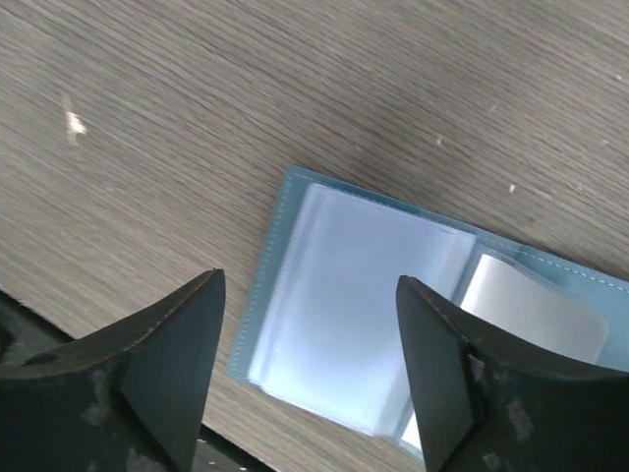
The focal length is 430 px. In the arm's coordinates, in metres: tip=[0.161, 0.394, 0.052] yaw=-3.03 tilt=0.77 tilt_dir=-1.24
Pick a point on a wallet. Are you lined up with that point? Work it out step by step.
Wallet: at (316, 353)
Where the gripper would land if lowered vertically: (321, 269)
Gap right in the picture ≈ -0.002 m
Gap up in the picture ≈ -0.037 m
Picture right, in the arm's axes = (cos(yaw), sin(yaw)) = (cos(-3.03), sin(-3.03)) = (-0.994, -0.111)
Picture up, in the arm's axes = (-sin(yaw), cos(yaw)) = (0.111, -0.994)
Move = gap right × picture right + gap up × picture up = -0.002 × (-0.994, -0.111) + (-0.037) × (0.111, -0.994) = (-0.002, 0.037) m
Goal = tip + move = (0.161, 0.394) + (-0.002, 0.037) = (0.159, 0.431) m
Length of the move = √((-0.002)² + 0.037²) = 0.037 m
Lined up (within 0.02 m)? 0.037 ≥ 0.02, so no
